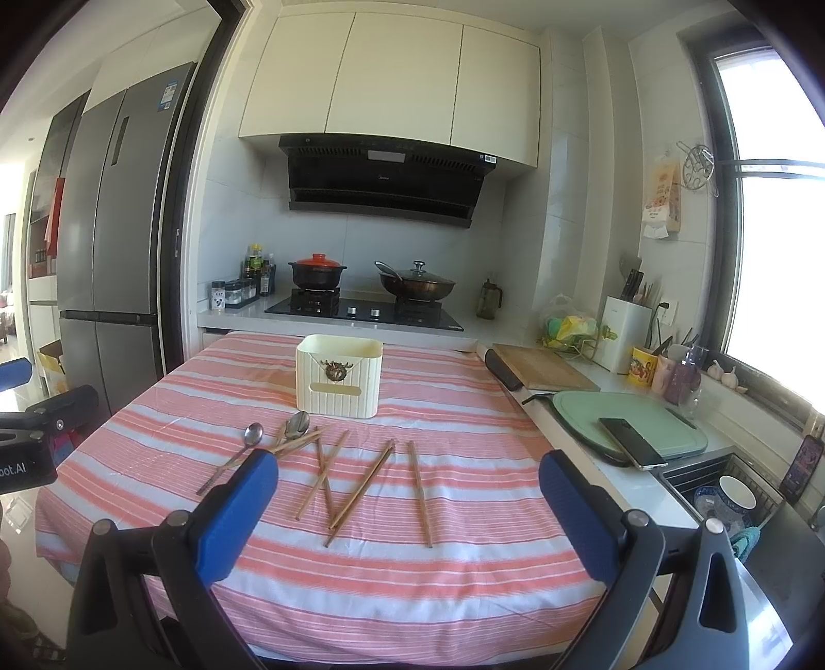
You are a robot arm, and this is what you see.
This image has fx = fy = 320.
Could a parallel gripper set to 10 cm close around the cream utensil holder at (336, 370)?
No.

Determine whether the green board at (580, 410) or the red lid is closer to the camera.
green board

Which lies at the greater depth: the cloth at (502, 585) or the cream utensil holder at (336, 370)?
cream utensil holder

Say the depth of the wooden board at (540, 368). In cm, please. Digits only.
78.8

